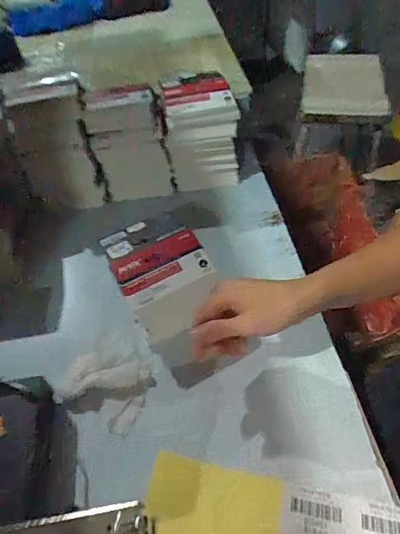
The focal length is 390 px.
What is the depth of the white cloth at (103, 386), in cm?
42.8
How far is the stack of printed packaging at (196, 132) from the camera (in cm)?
62.6
